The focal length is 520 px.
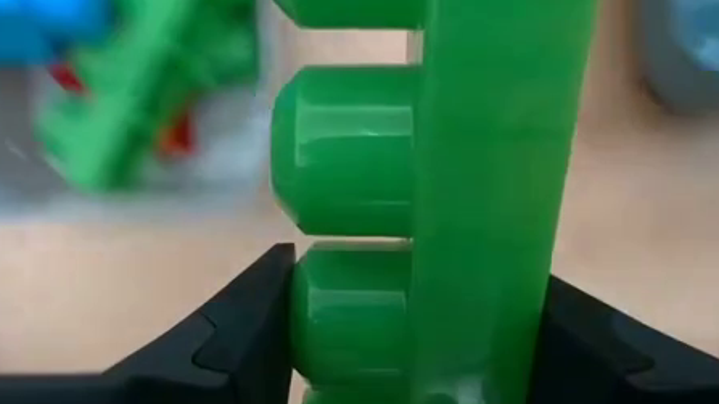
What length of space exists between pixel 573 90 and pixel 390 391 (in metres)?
0.055

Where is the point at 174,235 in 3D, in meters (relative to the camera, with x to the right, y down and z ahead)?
(-0.096, 0.017, 0.266)

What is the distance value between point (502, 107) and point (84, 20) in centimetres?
17.9

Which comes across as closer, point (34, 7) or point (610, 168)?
point (34, 7)

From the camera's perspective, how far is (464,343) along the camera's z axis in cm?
7.8

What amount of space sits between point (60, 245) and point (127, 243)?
3.7cm

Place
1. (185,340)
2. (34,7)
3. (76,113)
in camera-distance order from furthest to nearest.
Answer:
(76,113) → (34,7) → (185,340)

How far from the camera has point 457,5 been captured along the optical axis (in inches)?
2.42

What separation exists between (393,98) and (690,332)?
0.870 ft

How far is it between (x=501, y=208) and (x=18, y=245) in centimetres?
28.1

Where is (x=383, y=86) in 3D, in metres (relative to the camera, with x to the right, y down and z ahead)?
(0.004, -0.018, 0.079)

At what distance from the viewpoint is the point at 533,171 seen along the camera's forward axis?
0.225 feet

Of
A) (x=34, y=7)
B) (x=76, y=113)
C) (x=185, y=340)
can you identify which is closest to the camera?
(x=185, y=340)

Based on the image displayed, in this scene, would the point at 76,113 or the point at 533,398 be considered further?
the point at 76,113

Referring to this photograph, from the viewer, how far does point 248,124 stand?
0.256 metres

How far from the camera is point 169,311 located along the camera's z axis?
27.1cm

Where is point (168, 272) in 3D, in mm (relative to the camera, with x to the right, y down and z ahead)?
(-100, 37, 269)

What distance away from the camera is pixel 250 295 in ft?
0.263

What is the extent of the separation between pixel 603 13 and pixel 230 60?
18.1cm

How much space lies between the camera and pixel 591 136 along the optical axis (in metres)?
0.261

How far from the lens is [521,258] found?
7.3cm

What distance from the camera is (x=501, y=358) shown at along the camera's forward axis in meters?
0.079

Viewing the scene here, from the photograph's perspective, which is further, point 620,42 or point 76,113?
point 620,42
